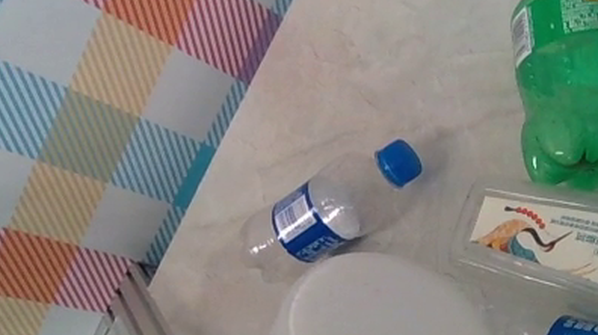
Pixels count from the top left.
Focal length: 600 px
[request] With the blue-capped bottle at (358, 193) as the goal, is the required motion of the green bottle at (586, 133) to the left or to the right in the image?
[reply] left
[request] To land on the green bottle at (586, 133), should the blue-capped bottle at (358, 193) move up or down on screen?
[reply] up
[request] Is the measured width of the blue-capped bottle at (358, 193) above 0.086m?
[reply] no
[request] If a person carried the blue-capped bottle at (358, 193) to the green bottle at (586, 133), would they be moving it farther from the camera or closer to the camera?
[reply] closer
